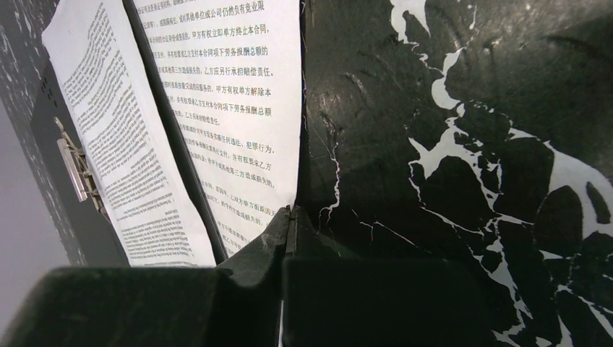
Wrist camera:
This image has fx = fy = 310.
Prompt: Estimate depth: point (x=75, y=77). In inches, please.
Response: 11.6 inches

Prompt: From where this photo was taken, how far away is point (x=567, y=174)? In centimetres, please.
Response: 8.1 centimetres

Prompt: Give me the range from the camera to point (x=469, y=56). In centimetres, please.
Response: 8.8 centimetres

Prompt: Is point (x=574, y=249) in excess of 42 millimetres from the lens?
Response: yes

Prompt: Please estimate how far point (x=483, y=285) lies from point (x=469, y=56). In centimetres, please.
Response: 7.4 centimetres

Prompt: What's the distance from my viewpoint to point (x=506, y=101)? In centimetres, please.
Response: 8.5 centimetres

